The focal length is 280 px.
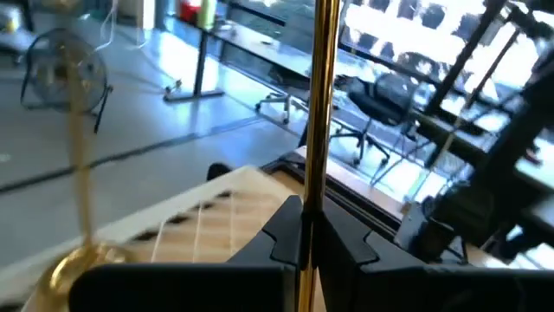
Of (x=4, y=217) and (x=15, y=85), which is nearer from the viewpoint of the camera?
(x=4, y=217)

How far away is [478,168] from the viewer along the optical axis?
0.475 meters

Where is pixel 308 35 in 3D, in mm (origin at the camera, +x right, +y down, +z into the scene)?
(302, -1280, 2913)

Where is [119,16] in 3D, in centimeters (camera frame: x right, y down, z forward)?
(-245.1, -218.9, 425.5)

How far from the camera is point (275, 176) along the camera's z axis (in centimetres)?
66.5

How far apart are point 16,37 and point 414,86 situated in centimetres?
389.4

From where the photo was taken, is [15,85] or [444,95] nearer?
[444,95]

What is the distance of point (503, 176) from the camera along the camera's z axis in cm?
45.8

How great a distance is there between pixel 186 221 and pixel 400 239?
1.454 ft

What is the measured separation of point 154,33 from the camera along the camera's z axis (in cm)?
445.0

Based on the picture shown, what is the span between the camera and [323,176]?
0.086 meters

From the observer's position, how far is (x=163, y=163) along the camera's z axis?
6.311ft

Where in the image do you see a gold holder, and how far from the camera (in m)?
[323,103], 0.076 m

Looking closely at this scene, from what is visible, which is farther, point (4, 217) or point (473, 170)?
point (4, 217)

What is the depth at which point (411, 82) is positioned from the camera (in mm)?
3027

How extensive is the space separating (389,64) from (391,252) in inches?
137.71

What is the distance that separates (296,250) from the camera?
6.4 centimetres

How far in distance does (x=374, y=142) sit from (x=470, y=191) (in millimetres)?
2625
